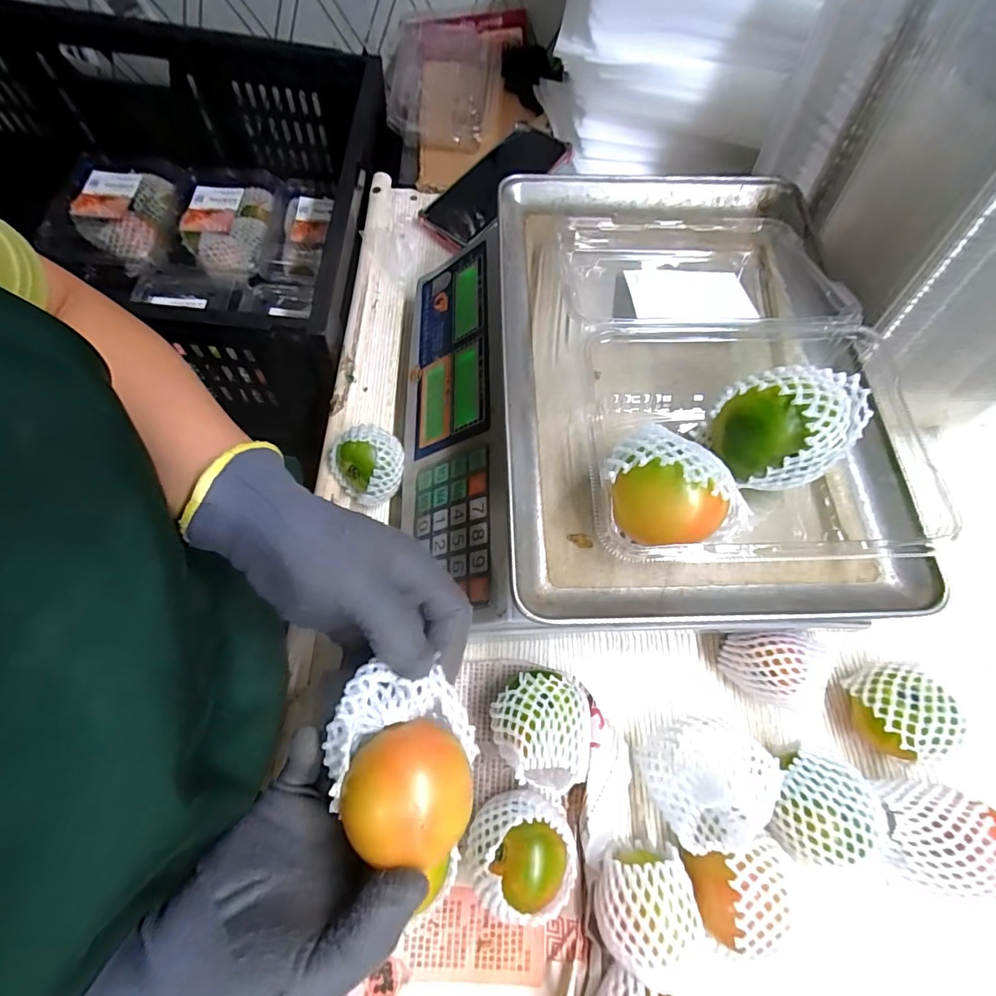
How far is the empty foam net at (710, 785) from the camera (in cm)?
30.3
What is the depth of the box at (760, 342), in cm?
28.6
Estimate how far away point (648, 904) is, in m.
0.25
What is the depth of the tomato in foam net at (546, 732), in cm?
31.0
